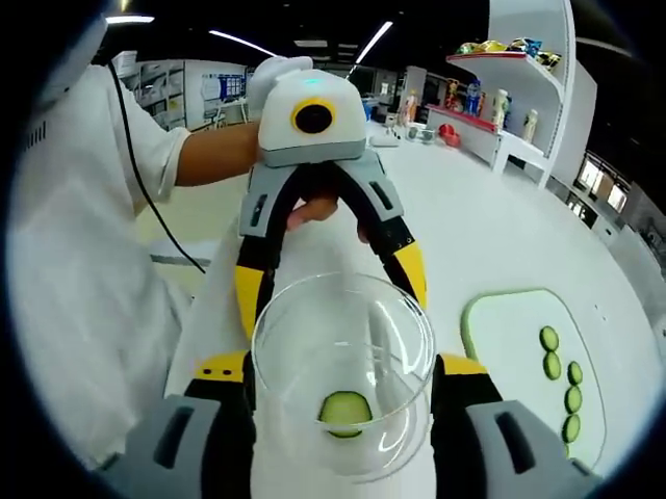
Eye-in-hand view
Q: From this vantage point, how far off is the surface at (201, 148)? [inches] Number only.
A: 8.4
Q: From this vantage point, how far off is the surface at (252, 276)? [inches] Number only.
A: 5.1
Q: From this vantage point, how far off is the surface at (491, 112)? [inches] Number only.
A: 24.4
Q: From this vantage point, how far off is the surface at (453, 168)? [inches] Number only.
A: 21.4
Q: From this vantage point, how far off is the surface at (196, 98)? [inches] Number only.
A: 137.4
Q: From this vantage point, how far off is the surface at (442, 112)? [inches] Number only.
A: 36.1
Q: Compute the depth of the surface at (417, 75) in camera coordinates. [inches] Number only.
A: 187.6
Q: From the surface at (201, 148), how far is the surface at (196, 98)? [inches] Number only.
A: 240.0
